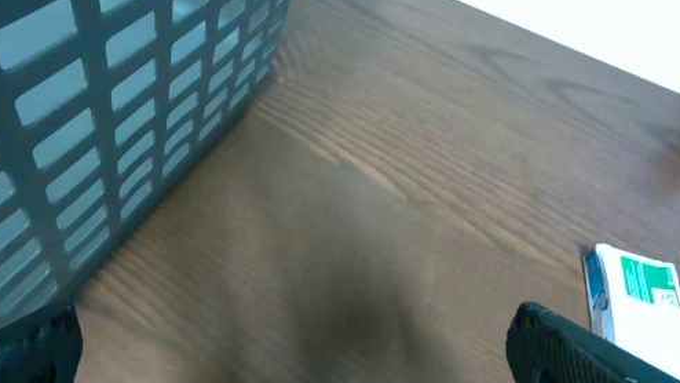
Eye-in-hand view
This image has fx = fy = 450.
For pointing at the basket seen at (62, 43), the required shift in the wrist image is up.
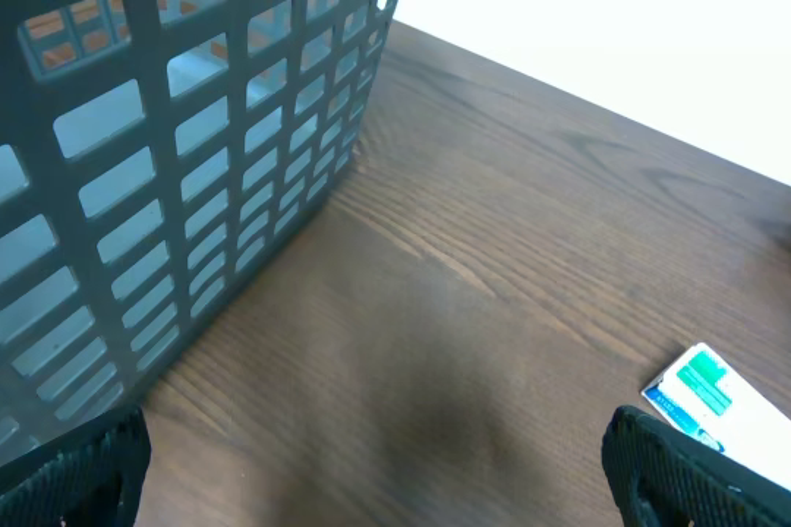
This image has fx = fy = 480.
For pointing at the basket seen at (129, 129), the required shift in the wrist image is up.
